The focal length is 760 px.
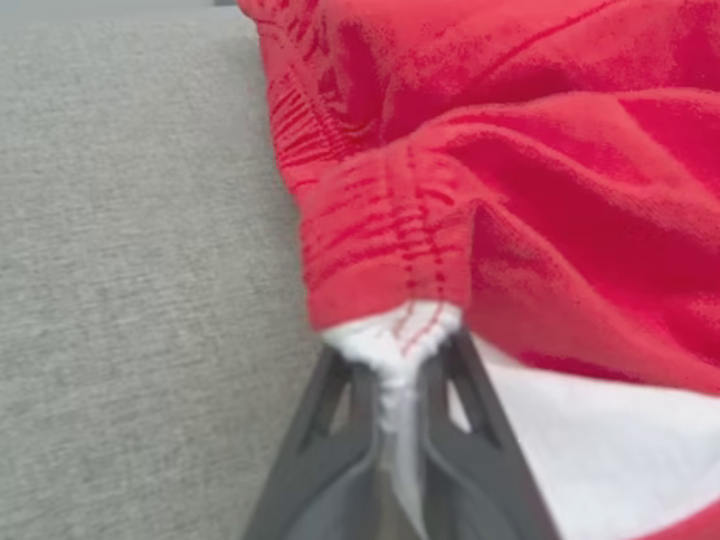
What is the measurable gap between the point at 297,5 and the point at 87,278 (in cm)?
9.3

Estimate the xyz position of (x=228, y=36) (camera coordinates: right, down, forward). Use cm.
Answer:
(-4.4, -7.8, 26.0)

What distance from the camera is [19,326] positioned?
0.529 feet

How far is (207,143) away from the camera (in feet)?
0.69

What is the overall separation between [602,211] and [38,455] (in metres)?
0.11

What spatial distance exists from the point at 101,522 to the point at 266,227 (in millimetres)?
80

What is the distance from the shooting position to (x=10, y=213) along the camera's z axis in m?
0.19

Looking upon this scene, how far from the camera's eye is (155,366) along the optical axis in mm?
157

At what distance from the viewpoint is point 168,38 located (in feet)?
0.84

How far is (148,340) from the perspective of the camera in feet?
0.53

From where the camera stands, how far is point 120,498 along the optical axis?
13.7 centimetres

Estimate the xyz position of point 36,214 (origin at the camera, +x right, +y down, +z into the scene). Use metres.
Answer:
(-0.077, -0.013, 0.186)

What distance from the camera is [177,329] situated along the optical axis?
163mm

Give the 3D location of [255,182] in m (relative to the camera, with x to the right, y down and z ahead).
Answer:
(-0.027, -0.022, 0.200)

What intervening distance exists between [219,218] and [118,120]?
0.05 meters

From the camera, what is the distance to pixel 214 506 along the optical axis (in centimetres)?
13.7
